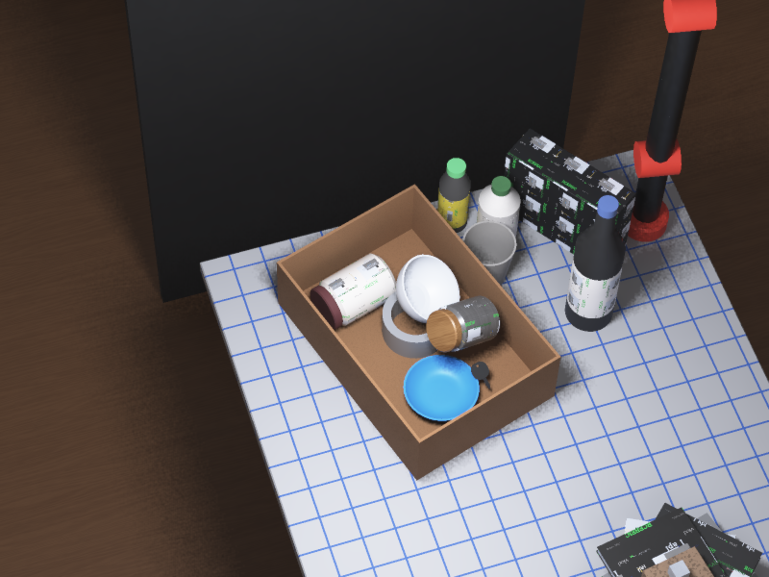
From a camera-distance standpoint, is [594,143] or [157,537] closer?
[157,537]

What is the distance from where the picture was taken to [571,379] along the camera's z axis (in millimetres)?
3489

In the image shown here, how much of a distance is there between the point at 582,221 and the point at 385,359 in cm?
37.7

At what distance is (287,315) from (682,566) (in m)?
0.756

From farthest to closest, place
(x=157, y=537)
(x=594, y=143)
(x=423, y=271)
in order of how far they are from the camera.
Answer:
(x=594, y=143)
(x=157, y=537)
(x=423, y=271)

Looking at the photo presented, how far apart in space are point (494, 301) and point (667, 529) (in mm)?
455

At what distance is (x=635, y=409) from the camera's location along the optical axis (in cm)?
346.3

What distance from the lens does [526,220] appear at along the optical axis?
3.631 m

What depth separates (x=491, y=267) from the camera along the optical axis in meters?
3.490

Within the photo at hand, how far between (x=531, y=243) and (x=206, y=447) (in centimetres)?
85.5

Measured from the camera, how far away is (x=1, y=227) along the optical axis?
439.8 centimetres

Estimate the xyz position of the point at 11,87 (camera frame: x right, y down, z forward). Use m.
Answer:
(-0.761, -0.410, 4.581)

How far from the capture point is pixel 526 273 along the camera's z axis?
359.1 cm

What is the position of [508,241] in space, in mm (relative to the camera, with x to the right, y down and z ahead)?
(194, -73, 3536)

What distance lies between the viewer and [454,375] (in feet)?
11.412

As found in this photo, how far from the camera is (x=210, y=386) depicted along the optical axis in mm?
4218

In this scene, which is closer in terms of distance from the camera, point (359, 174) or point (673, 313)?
point (673, 313)

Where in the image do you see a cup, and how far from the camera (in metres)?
[492,246], 3.570 metres
